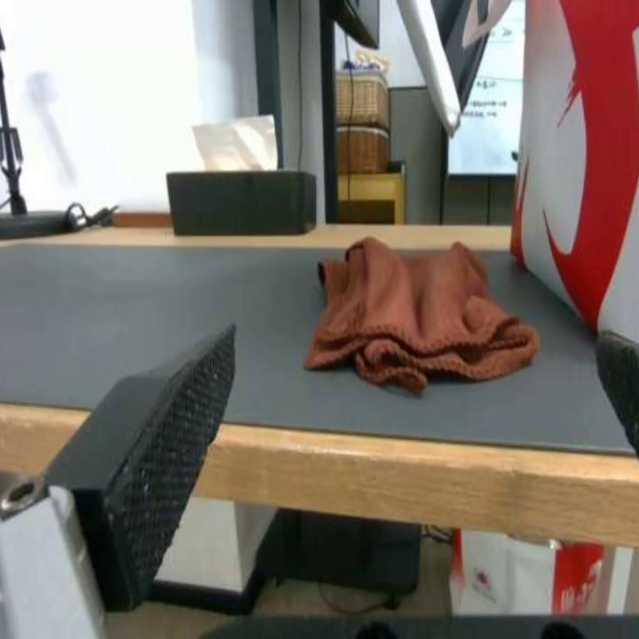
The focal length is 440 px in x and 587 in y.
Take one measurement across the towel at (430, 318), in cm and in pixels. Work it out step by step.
Physical span ≈ 13.2 cm
Opposite edges: (323, 312), (526, 324)
Span in pixels = √((526 − 323)² + (324 − 312)²) = 203 px
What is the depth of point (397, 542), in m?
1.194
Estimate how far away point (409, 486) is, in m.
0.173
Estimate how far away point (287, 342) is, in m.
0.283
